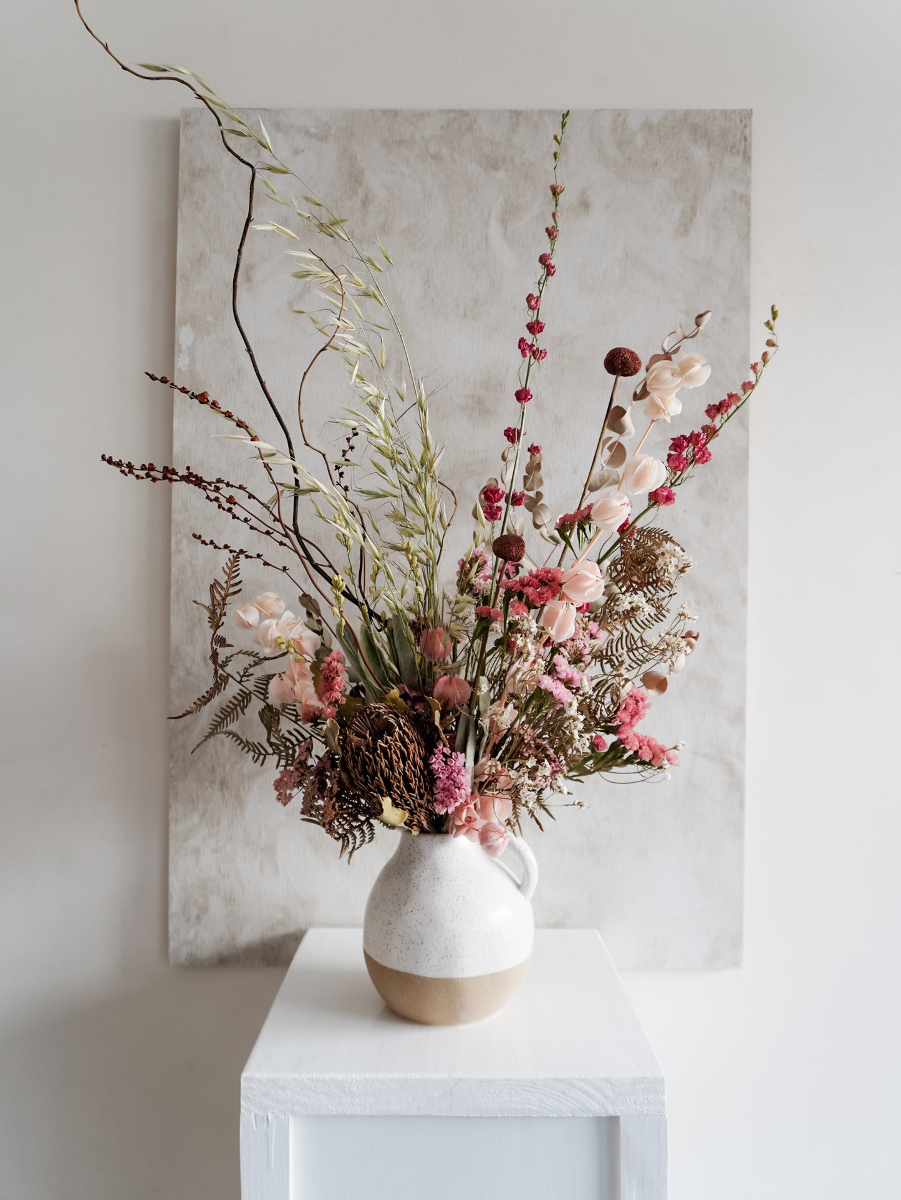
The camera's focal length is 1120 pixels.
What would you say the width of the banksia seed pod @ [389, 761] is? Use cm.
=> Just about 8.2cm.
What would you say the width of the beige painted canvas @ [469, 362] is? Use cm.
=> Just about 68.3cm.
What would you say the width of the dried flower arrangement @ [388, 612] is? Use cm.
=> Just about 58.2cm.
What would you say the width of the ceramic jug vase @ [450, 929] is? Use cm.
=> Just about 18.4cm.
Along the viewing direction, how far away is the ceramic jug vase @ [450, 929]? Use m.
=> Depth: 1.096m.
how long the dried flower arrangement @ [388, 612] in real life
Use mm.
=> Roughly 921mm.
